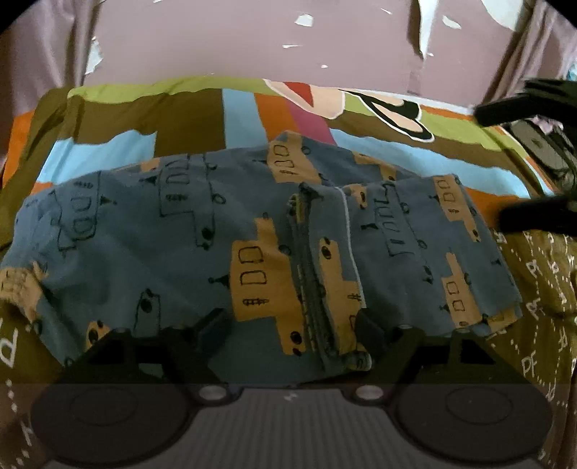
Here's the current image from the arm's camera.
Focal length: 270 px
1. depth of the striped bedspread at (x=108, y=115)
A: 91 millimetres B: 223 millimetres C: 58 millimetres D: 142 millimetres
B
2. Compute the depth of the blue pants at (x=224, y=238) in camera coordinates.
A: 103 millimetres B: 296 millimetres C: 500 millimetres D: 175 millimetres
D
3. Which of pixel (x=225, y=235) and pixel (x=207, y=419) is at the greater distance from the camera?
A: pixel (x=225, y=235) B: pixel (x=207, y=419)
A
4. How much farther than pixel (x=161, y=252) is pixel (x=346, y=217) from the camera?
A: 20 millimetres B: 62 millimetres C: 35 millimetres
C
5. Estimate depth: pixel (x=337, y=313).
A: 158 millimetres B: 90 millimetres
A
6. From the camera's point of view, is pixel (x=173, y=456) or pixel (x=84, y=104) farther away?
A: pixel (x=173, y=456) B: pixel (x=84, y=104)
B
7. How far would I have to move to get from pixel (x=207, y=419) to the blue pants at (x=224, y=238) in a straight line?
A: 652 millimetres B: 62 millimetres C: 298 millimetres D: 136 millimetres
D
